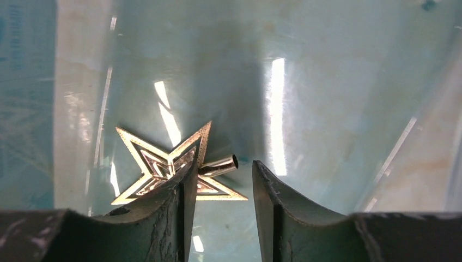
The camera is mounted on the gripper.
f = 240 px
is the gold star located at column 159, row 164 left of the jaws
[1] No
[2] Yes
2
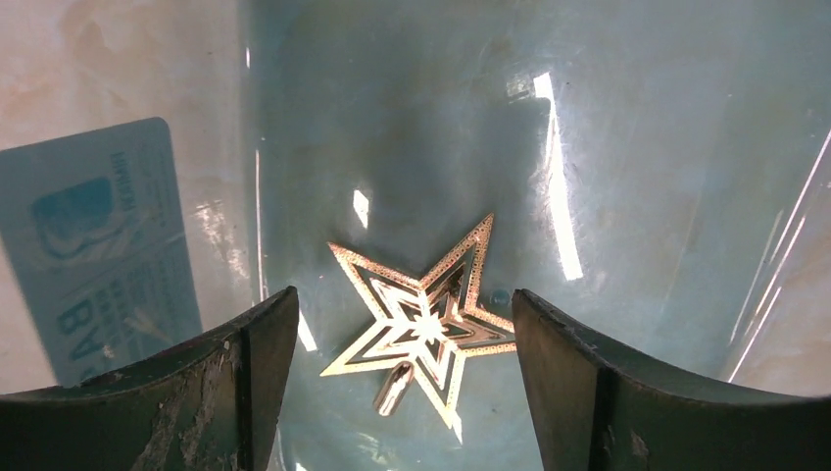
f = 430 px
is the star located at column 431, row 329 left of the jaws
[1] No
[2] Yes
1
